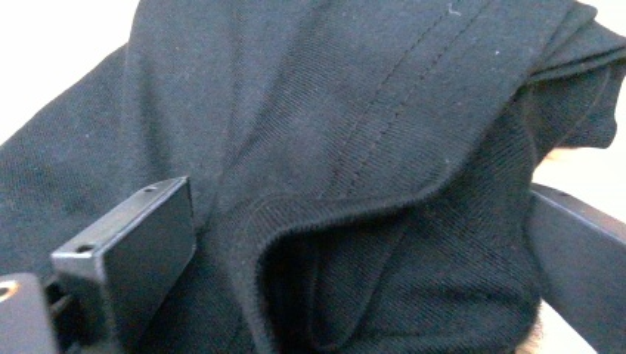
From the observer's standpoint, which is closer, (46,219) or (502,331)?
(502,331)

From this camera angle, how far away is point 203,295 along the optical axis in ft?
0.293

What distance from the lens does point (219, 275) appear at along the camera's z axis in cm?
9.1

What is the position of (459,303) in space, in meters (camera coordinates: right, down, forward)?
(0.035, 0.029, 0.074)

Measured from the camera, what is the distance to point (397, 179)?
0.077 meters

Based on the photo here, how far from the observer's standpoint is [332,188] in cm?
8.2

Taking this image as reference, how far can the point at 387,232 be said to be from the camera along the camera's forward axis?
78 mm

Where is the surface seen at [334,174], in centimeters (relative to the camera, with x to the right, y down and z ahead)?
(0.6, -0.1, 8.3)

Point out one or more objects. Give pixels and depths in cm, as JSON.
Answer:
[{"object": "garment", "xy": [355, 148], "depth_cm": 8.3}]

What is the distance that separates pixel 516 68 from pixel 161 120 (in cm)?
12.4

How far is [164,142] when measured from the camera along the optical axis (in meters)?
0.127

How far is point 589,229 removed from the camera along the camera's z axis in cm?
6.6

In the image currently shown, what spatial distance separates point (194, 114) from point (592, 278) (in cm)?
13.0

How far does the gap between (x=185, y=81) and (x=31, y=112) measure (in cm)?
12.2

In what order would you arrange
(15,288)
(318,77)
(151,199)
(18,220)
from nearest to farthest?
(15,288) → (151,199) → (318,77) → (18,220)

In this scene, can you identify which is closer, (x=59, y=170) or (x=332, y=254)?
(x=332, y=254)

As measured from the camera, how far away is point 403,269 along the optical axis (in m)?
0.078

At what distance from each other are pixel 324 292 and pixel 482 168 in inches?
1.97
